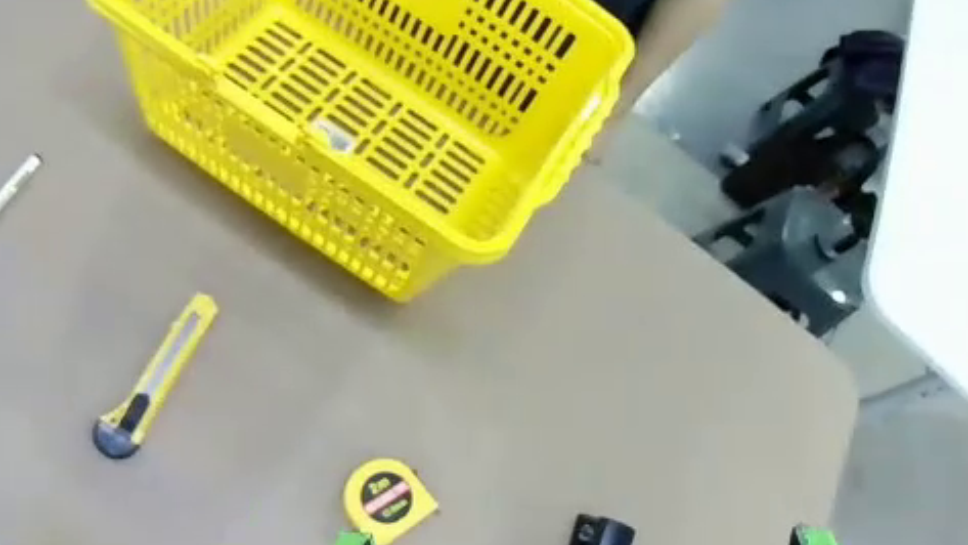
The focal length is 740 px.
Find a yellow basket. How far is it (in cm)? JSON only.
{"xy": [375, 70], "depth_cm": 66.3}
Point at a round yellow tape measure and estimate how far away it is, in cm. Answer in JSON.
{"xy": [389, 500], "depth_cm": 52.0}
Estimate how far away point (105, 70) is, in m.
0.55
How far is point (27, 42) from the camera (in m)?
0.52
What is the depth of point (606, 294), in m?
0.69
